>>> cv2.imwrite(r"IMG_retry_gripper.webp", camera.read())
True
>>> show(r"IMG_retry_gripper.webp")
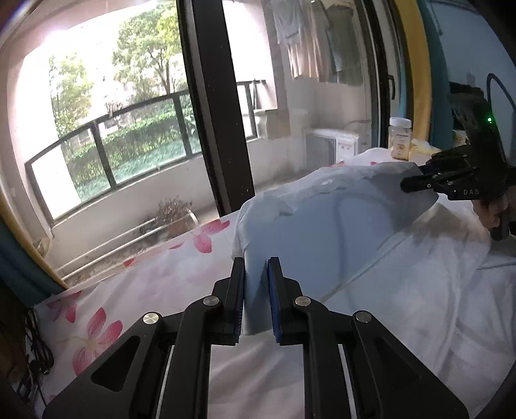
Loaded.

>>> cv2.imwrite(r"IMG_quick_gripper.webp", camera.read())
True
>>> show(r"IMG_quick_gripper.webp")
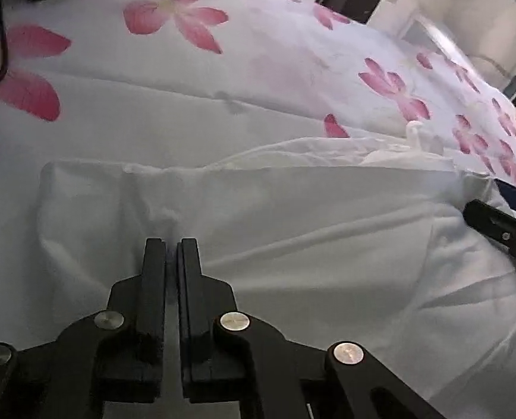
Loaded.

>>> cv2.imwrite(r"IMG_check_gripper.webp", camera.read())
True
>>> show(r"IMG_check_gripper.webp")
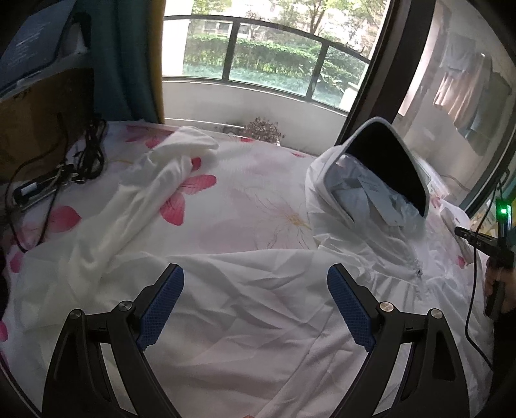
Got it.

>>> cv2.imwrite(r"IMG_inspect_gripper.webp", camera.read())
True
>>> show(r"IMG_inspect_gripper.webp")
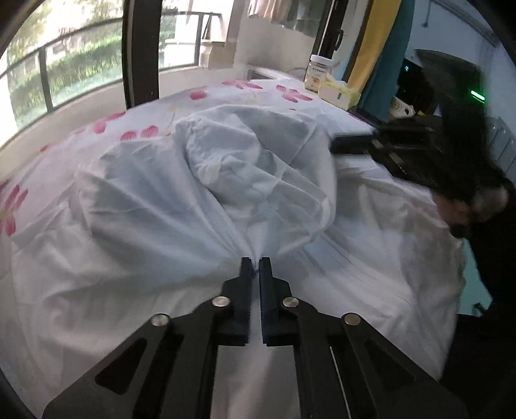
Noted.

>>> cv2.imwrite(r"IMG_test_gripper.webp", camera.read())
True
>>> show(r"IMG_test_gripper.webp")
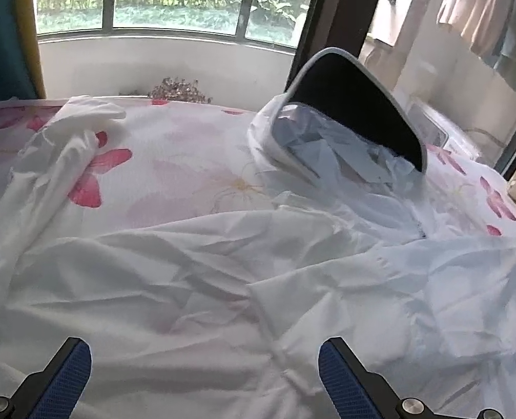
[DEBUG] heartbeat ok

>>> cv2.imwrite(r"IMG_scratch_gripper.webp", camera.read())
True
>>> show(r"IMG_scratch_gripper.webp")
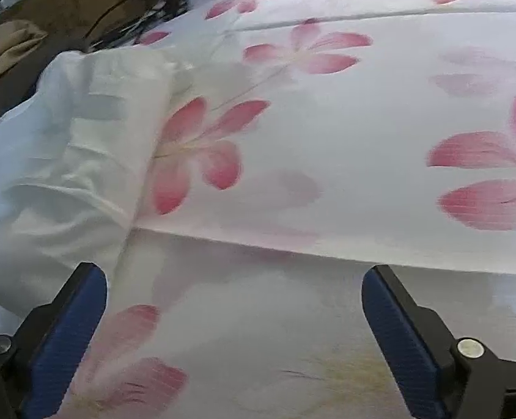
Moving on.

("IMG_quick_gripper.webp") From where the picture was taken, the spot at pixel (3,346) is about 6.0 centimetres away.
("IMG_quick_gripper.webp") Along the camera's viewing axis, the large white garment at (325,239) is 17.5 centimetres out.
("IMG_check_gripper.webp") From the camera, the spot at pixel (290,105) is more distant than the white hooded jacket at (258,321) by 135.3 centimetres.
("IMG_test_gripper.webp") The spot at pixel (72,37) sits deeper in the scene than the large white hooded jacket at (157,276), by 109.4 centimetres.
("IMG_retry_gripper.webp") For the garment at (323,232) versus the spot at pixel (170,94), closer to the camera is the garment at (323,232).
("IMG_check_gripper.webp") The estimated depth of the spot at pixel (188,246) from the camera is 16.3 centimetres.
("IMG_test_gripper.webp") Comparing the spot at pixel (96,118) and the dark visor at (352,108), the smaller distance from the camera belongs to the spot at pixel (96,118).
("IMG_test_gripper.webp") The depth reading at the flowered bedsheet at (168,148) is 28.0 centimetres.
